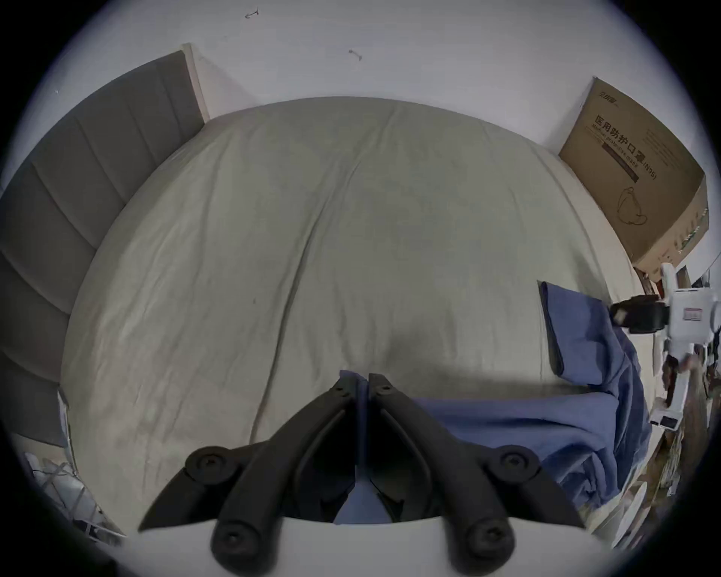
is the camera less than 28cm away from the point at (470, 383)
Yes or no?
Yes.

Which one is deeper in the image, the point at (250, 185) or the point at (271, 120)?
point at (271, 120)

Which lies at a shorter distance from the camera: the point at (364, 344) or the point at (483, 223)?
point at (364, 344)

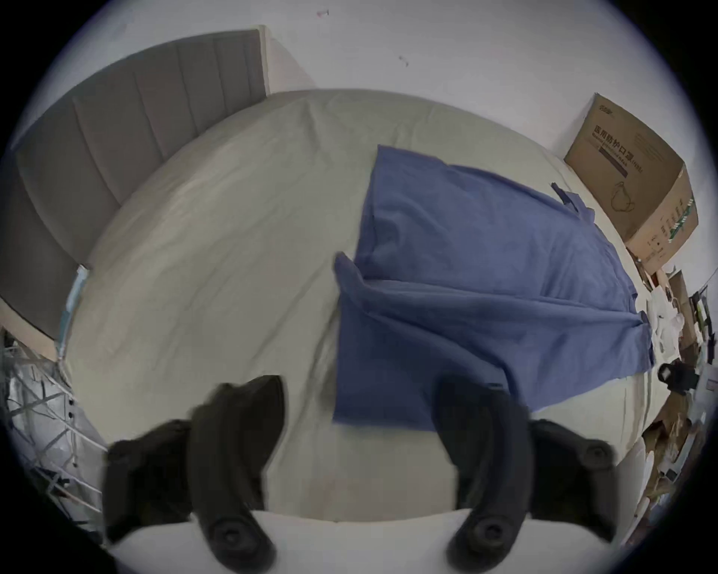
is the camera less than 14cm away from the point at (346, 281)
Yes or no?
No.

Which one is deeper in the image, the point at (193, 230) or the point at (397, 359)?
point at (193, 230)

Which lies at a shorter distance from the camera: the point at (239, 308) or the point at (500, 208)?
point at (239, 308)

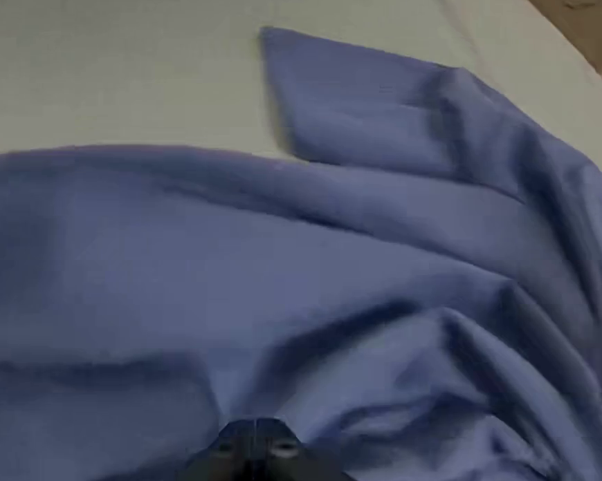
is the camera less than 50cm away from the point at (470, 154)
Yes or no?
Yes.

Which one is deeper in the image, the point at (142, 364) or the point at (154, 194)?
point at (154, 194)

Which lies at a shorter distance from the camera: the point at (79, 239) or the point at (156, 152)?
point at (79, 239)

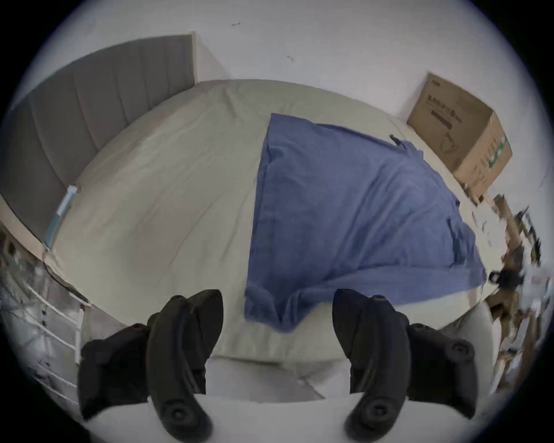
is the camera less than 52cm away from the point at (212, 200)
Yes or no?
Yes.

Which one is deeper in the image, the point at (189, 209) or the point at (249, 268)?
point at (189, 209)

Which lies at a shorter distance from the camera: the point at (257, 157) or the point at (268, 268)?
point at (268, 268)

